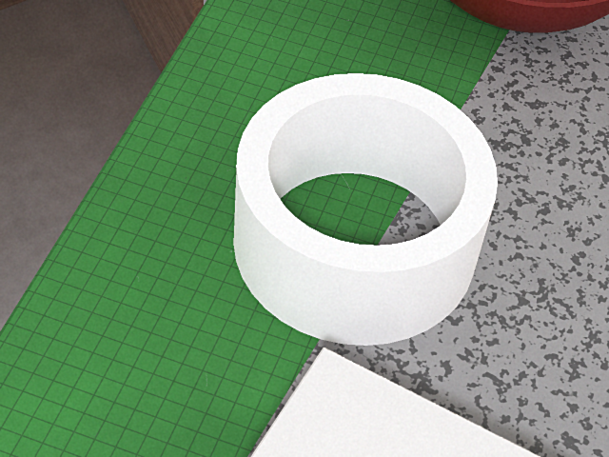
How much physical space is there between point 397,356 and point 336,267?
0.055m

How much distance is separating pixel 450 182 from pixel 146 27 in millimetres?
1316

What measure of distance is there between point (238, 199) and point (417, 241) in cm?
7.1

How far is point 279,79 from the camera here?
1.877 feet

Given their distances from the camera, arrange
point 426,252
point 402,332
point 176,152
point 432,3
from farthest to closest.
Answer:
point 432,3, point 176,152, point 402,332, point 426,252

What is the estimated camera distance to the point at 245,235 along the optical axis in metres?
0.479

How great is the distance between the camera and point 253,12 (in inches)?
23.57

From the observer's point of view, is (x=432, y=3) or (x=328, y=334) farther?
(x=432, y=3)

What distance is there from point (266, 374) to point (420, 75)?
177mm

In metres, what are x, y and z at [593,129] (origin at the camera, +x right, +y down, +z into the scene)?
(0.130, -0.044, 0.565)

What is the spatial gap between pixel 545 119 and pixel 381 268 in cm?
15.8

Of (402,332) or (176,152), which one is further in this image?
(176,152)

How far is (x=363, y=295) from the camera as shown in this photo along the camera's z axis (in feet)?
1.506

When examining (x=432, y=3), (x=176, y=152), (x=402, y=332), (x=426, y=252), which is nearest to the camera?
(x=426, y=252)

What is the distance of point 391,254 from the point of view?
1.484 feet

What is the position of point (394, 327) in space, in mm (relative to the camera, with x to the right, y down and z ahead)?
(34, 38, 478)

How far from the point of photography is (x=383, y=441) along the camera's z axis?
0.412 metres

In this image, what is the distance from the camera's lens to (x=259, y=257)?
474 mm

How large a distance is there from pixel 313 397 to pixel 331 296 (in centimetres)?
5.3

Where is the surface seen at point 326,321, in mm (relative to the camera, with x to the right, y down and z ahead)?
(8, 35, 475)

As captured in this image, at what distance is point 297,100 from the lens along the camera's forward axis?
49.7cm

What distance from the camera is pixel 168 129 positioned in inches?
21.59
